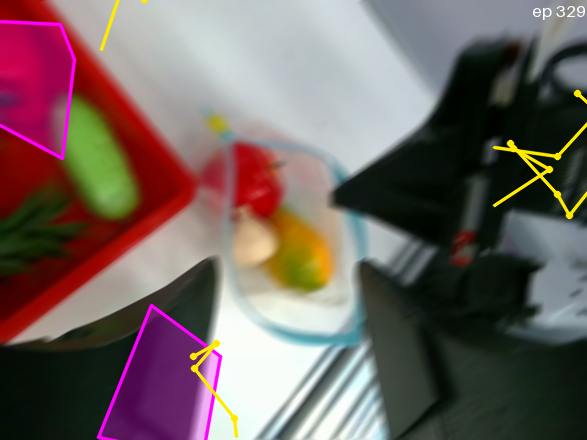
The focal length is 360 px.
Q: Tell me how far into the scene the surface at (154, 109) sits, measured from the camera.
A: 0.38 m
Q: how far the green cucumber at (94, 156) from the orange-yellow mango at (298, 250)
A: 0.20 m
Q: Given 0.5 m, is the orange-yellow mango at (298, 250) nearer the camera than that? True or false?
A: True
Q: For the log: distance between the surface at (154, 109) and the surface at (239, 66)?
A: 0.12 m
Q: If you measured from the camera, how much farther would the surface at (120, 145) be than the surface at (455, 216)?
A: 0.16 m
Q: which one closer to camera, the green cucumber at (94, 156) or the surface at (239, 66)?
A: The green cucumber at (94, 156)
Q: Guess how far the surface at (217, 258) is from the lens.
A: 0.39 m
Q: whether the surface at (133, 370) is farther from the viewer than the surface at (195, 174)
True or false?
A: False
